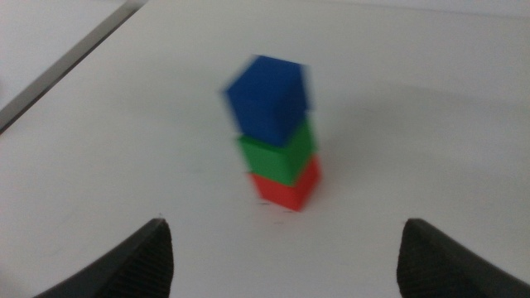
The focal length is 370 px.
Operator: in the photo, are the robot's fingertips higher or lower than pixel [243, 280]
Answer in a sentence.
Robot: In the photo, the robot's fingertips appear higher than pixel [243, 280].
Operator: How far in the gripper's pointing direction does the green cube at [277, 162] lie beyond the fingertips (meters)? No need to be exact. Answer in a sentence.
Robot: Only counting the approach direction, the green cube at [277, 162] is forward of the fingertip plane by 0.20 meters.
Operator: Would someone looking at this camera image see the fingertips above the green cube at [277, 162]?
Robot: No.
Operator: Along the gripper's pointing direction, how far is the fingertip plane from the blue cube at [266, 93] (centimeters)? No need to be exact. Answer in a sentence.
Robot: The blue cube at [266, 93] lies ahead of the gripper tips, along the gripper axis, by 18 centimeters.
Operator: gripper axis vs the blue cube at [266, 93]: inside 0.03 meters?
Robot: Yes.
